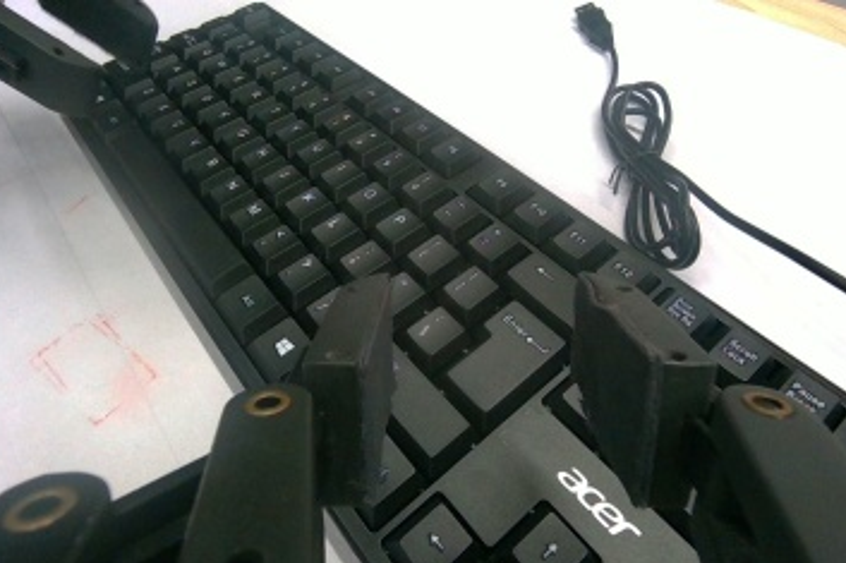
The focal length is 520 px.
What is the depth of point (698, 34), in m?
0.311
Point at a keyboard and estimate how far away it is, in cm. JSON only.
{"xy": [298, 185], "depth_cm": 20.4}
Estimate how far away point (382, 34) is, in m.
0.318
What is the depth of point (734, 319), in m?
0.157
